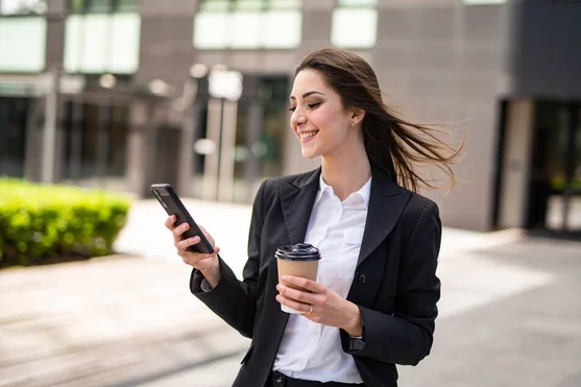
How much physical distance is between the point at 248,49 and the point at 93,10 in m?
5.48

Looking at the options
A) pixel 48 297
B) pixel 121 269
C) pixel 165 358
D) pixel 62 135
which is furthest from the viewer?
pixel 62 135

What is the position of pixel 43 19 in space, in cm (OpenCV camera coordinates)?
(-759, -535, 2300)

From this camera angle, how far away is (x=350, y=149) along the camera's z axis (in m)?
2.39

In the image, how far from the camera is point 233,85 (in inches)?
804

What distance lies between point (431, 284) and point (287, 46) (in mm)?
17988

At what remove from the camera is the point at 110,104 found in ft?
73.1

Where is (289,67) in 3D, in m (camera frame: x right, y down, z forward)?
(-0.03, -3.31, 19.63)

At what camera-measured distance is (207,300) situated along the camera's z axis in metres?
2.33

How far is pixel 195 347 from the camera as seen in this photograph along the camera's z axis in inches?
257

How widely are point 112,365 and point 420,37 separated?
13700 millimetres

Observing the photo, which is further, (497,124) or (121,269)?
(497,124)

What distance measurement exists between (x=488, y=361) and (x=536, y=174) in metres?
12.3

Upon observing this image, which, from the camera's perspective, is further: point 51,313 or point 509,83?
point 509,83

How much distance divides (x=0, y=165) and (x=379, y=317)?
23.6 metres

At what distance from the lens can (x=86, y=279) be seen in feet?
29.1

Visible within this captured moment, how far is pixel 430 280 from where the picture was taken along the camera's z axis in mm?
2228

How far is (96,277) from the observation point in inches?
354

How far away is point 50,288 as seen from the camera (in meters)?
8.21

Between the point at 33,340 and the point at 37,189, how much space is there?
4.77 m

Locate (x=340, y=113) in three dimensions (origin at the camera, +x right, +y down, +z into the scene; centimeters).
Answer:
(15, -25, 230)

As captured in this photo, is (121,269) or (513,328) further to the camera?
(121,269)

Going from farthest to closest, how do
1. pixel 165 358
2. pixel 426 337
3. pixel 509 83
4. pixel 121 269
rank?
pixel 509 83 > pixel 121 269 > pixel 165 358 > pixel 426 337
